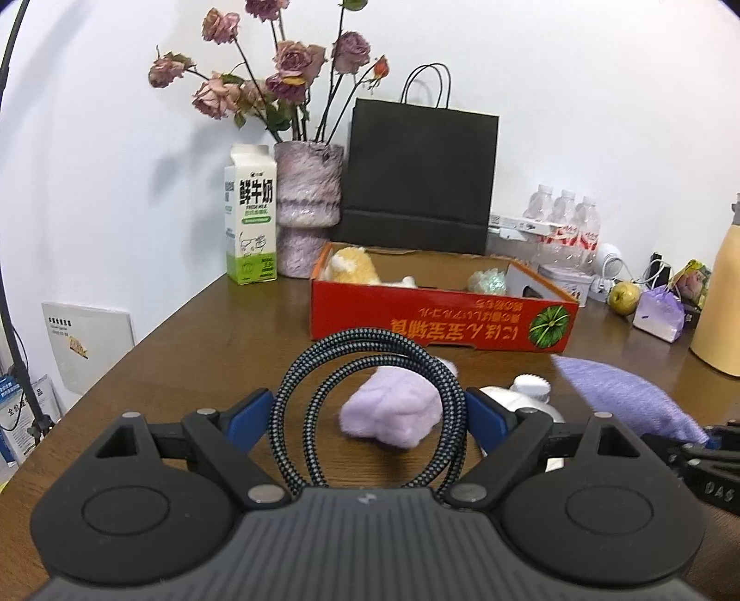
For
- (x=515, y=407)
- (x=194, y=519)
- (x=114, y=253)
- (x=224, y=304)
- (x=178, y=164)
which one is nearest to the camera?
(x=194, y=519)

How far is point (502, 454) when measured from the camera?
7.4 centimetres

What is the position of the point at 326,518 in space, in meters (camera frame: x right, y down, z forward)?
(-0.007, 0.037, 0.052)

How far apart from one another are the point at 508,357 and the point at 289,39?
717 millimetres

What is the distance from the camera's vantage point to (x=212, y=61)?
1.811 ft

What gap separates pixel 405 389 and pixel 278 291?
1.175ft

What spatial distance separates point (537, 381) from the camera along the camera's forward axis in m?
0.302

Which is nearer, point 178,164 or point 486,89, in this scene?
point 486,89

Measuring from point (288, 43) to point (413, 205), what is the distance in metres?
0.338

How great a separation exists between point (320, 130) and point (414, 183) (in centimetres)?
18.2

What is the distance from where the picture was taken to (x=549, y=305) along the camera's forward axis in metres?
0.373

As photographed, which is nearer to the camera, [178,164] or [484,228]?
[484,228]

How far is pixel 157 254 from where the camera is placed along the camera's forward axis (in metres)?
0.706

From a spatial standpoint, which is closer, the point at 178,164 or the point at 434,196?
the point at 434,196

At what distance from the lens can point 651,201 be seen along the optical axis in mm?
639

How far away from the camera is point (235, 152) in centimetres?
49.6

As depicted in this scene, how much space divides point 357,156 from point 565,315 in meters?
0.407

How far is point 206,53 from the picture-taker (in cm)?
54.3

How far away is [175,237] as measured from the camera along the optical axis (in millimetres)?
693

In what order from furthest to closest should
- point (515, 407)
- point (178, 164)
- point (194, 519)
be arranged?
point (178, 164)
point (515, 407)
point (194, 519)

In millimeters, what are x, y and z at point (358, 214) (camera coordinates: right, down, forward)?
(-17, -159, 571)

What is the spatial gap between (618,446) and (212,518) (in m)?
0.101

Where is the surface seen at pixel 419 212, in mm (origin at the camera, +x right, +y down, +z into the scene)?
(87, -163, 569)
